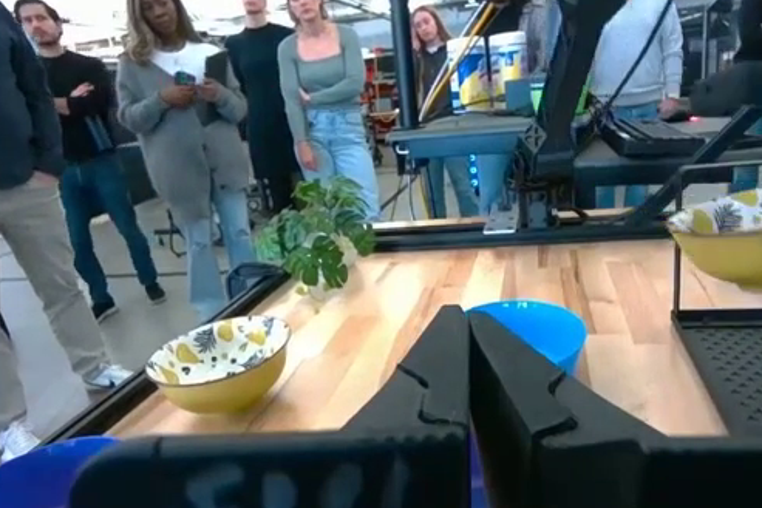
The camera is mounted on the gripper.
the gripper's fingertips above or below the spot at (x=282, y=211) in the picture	below
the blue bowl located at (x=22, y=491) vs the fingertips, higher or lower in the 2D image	lower
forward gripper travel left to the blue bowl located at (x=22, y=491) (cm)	15.3
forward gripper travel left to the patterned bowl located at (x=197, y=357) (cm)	29.6
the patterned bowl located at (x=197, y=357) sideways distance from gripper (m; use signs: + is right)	-0.221
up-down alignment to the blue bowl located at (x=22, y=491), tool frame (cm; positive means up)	-20.9
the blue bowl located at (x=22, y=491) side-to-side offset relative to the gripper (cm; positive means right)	-27.6
